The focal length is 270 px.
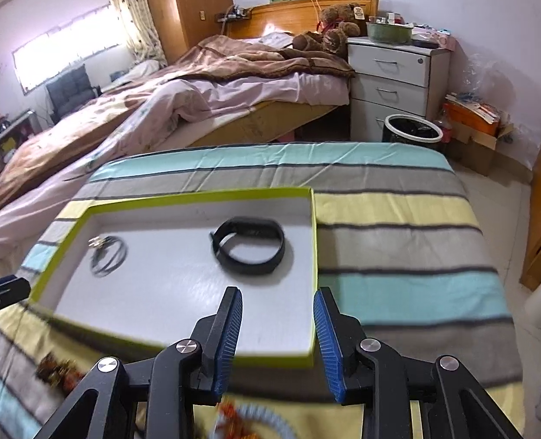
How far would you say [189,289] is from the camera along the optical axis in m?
0.212

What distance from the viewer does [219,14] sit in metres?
1.867

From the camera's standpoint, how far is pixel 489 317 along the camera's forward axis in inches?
5.62

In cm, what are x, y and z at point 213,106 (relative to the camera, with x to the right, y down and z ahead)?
(-19.7, -39.0, 85.2)

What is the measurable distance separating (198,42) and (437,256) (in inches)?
97.88

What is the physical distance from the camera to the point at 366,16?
3.509 feet

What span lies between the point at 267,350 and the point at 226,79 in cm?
98.9

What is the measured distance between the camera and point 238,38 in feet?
6.419

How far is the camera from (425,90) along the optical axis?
0.868m

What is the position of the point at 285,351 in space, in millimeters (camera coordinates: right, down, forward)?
(10, 88, 164)

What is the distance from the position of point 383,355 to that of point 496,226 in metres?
1.139

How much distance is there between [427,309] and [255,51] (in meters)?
1.411

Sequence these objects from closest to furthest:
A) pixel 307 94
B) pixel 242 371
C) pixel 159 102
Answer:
pixel 242 371 → pixel 159 102 → pixel 307 94

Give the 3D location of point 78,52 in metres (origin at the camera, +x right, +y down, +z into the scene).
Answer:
(-1.979, -1.746, 1.800)

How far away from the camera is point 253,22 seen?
1.754 metres

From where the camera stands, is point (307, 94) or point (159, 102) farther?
point (307, 94)

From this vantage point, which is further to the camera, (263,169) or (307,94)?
(307,94)

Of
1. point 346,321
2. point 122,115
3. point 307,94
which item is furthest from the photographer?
point 307,94

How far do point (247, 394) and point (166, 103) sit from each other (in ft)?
2.539

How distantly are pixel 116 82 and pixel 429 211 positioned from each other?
281.5 centimetres

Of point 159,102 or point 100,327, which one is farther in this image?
point 159,102

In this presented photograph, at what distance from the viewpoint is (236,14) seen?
1752mm

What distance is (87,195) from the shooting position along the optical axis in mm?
374
